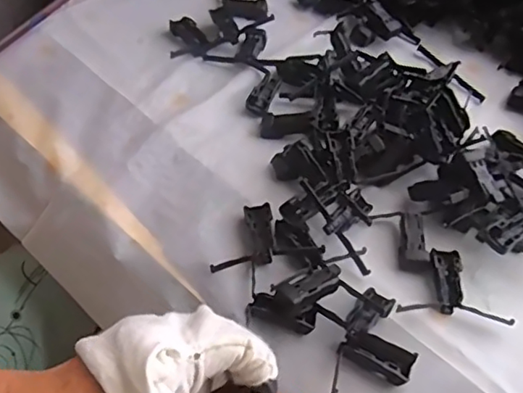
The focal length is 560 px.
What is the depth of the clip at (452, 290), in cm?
41.7
